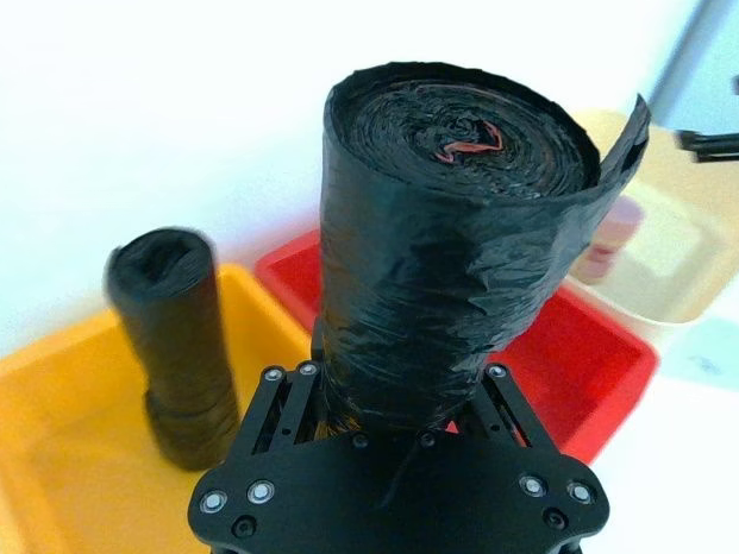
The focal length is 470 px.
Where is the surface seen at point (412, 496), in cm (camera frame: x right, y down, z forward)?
(0.9, 4.6, 9.7)

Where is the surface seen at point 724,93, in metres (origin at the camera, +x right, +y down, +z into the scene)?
(0.540, -0.280, 0.711)

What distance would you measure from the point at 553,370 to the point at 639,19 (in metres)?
0.524

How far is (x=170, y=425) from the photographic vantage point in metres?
0.260

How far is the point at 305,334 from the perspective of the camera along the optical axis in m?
0.309

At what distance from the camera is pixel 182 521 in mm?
278

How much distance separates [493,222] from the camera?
0.069m

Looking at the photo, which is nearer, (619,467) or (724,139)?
(619,467)

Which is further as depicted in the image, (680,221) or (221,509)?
(680,221)

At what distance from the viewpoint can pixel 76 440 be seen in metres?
0.300

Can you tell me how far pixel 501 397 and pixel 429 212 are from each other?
0.088 m

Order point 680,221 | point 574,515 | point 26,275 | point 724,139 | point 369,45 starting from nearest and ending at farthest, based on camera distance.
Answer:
point 574,515 → point 26,275 → point 369,45 → point 724,139 → point 680,221

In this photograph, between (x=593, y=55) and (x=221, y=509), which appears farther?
(x=593, y=55)

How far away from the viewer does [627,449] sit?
35.4cm

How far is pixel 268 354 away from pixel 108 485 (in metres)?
0.127

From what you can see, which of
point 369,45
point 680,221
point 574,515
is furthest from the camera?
point 680,221

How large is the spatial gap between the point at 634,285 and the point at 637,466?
20.5cm

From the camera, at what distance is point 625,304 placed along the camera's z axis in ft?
1.508

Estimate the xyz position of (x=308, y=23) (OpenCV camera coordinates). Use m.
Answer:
(-0.039, -0.162, 0.297)

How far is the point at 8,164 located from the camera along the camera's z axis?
0.224 meters

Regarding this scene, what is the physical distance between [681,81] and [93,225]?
869mm

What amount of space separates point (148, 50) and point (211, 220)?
116mm

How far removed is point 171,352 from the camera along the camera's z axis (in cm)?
21.4
